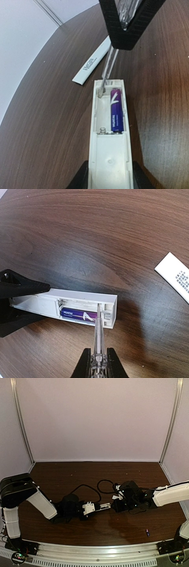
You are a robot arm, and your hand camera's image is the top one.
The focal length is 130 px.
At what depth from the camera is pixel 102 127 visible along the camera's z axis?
10.1cm

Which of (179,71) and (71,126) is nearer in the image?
(179,71)

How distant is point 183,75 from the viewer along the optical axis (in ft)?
0.357

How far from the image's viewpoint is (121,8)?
0.081m

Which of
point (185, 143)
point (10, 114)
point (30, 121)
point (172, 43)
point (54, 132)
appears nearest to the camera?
point (185, 143)

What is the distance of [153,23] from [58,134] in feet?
0.742

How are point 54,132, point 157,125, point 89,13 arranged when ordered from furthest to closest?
1. point 89,13
2. point 54,132
3. point 157,125

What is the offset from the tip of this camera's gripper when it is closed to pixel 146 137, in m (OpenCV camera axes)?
(0.033, -0.019, 0.012)

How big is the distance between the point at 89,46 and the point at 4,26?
0.486m

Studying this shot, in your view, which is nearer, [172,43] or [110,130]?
[110,130]

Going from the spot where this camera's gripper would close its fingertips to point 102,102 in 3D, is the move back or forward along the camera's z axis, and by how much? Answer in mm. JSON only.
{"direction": "forward", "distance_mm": 28}

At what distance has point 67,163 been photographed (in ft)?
0.452

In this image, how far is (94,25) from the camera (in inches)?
12.80

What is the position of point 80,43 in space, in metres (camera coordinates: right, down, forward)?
(-0.034, -0.119, 0.299)

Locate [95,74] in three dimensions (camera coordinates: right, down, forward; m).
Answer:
(0.002, -0.029, 0.193)

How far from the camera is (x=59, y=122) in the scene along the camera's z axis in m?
0.187

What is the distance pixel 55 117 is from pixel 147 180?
16.5 cm

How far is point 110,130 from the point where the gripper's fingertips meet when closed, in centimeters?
2.9

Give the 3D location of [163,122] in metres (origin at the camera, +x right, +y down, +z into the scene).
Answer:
(0.058, 0.024, 0.100)

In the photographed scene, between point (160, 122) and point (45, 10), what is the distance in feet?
2.566

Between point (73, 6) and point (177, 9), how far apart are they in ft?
1.881

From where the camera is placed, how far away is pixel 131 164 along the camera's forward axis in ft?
0.245

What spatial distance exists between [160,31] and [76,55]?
0.175 m

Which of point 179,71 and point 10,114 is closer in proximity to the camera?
point 179,71

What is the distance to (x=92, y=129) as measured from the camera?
0.097m

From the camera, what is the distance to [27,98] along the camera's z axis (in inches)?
12.81

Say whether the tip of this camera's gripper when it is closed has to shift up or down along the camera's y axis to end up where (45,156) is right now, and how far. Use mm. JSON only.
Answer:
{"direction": "down", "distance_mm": 31}
